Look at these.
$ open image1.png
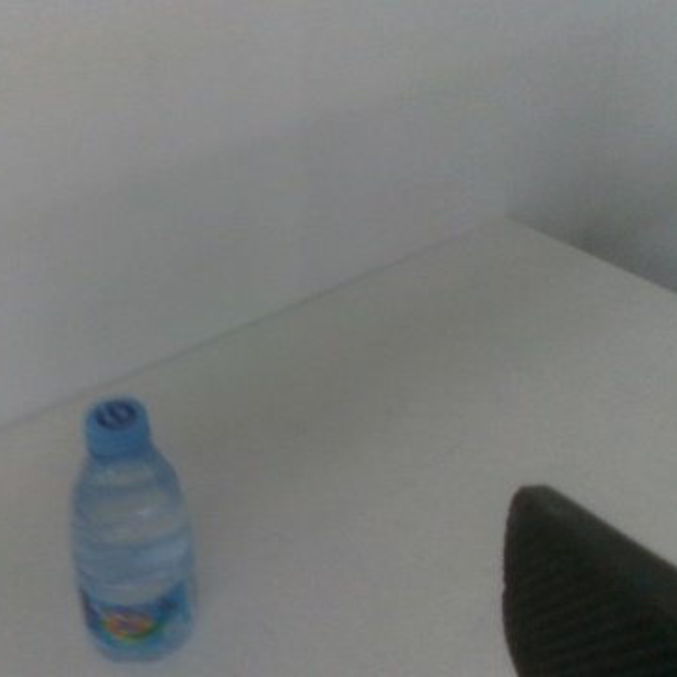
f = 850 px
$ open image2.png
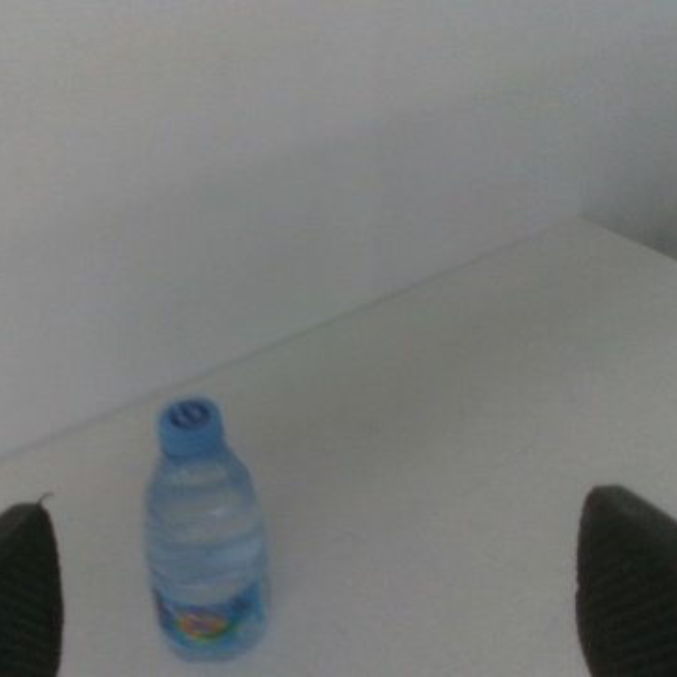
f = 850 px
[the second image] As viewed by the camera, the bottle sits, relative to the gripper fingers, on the left.
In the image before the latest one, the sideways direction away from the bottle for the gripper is right.
